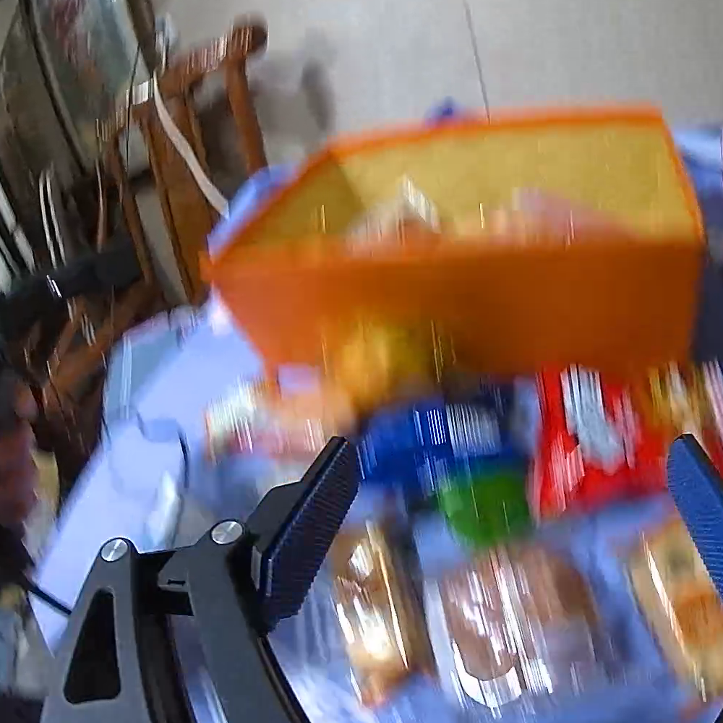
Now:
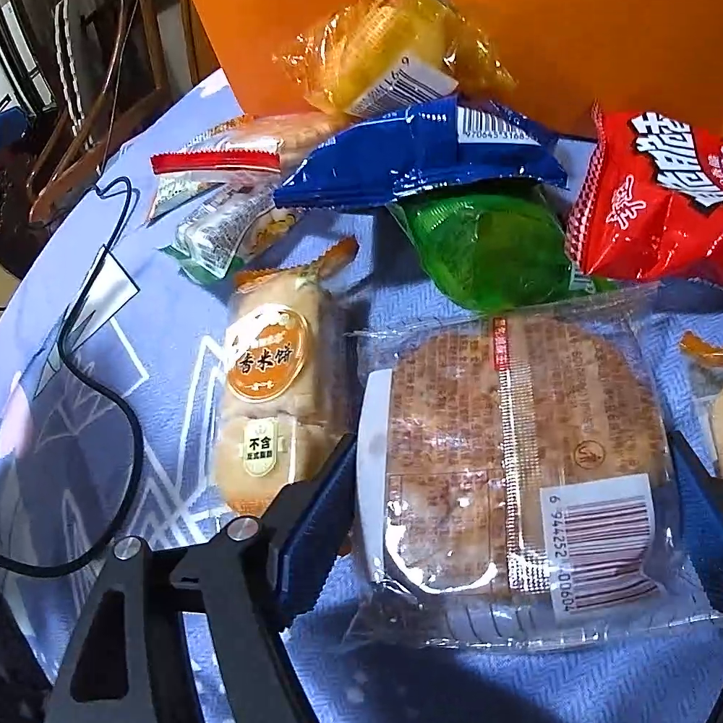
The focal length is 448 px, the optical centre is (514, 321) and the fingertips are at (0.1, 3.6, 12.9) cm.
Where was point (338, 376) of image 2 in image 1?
[407, 584]
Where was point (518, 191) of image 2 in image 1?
[495, 458]
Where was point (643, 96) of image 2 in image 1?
[568, 352]
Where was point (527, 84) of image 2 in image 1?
[485, 345]
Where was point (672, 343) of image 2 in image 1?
[600, 545]
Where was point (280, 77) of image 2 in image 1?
[296, 350]
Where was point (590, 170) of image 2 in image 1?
[537, 430]
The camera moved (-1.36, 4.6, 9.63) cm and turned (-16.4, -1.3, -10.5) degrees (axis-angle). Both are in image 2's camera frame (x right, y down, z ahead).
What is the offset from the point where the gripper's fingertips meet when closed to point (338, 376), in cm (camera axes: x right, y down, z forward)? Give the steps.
In image 1: (407, 584)
Lens distortion: too large to triangulate
Depth by eye ≈ 12.8 cm
Right of the camera ≈ -5.3 cm
Down from the camera ≈ 1.7 cm
From the fingertips = (right, down, depth) − fingertips = (-5.3, 1.7, 12.8) − (0.1, 3.6, 12.9) = (-5.4, -1.9, -0.1) cm
Between the fingers? no
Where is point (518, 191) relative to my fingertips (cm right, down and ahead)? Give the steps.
In image 1: (495, 458)
Lens distortion: too large to triangulate
Depth by eye ≈ 13.6 cm
Right of the camera ≈ 0.1 cm
Down from the camera ≈ -4.1 cm
From the fingertips = (right, down, depth) − fingertips = (0.1, -4.1, 13.6) − (0.1, 3.6, 12.9) = (0.0, -7.7, 0.7) cm
Between the fingers? no
